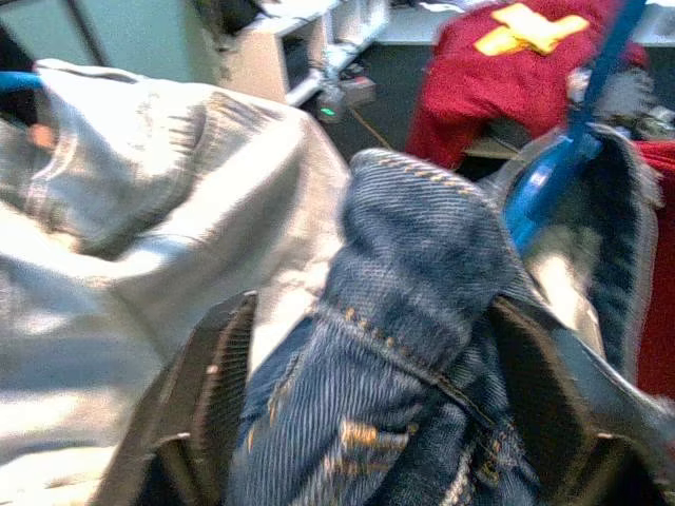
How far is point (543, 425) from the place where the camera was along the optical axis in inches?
3.06

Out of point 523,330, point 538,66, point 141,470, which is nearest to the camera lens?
point 141,470

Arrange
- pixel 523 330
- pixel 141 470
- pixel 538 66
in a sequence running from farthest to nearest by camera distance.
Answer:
pixel 538 66 → pixel 523 330 → pixel 141 470

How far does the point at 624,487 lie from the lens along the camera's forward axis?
65 mm

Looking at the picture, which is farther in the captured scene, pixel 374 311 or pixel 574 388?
pixel 374 311

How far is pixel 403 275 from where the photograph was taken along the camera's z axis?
10.4 cm

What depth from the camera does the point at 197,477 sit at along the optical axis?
0.069 metres

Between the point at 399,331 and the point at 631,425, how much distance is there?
0.050 metres

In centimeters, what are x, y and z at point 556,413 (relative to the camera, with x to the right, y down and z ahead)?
(3.9, 3.0, 7.4)

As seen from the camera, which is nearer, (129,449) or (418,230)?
(129,449)

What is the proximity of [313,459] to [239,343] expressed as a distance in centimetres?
3.1

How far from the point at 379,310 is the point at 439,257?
0.065 feet

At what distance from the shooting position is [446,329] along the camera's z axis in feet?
0.344

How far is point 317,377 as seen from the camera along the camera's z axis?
10.4 cm

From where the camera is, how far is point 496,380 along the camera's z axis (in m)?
0.106

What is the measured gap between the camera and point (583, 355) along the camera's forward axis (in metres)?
0.078

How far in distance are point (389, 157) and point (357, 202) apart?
0.014 metres

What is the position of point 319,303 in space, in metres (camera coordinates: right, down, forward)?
(-0.005, 0.016, 0.114)

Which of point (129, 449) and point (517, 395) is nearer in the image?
point (129, 449)

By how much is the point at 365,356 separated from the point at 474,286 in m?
0.032

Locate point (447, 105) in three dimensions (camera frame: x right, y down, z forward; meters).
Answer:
(0.236, -0.293, 0.901)

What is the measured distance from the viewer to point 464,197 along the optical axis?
10.3 centimetres
